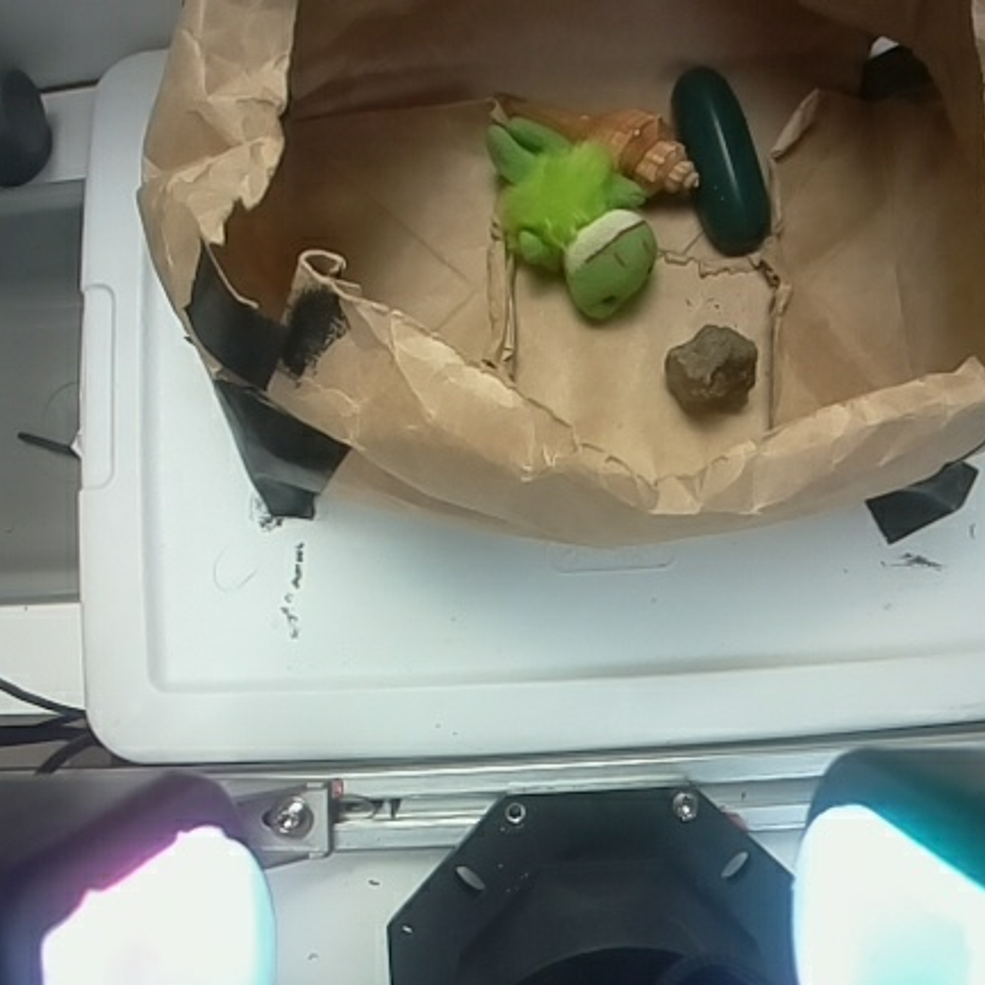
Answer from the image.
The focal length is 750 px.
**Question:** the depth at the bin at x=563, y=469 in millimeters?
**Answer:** 152 mm

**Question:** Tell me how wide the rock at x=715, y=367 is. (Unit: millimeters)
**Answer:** 33 mm

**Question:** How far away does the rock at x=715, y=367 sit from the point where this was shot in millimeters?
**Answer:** 270 mm

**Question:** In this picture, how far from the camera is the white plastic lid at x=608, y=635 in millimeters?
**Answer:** 290 mm

